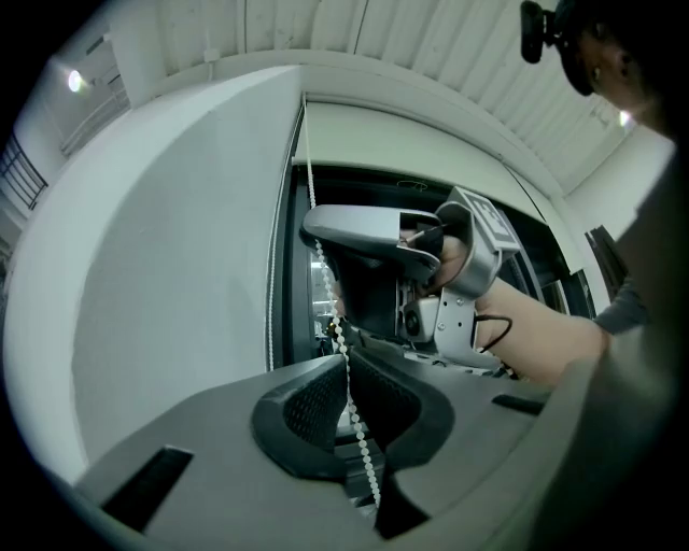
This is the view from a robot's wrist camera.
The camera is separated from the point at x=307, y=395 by 63 mm.
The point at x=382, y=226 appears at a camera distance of 112 mm.
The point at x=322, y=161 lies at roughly 413 mm from the camera.
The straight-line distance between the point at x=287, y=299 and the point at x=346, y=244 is 205 mm.
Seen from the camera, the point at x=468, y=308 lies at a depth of 113 mm.
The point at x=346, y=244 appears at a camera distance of 120 mm.
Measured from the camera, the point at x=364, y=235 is 111 mm away.
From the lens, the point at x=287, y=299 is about 284 mm away.
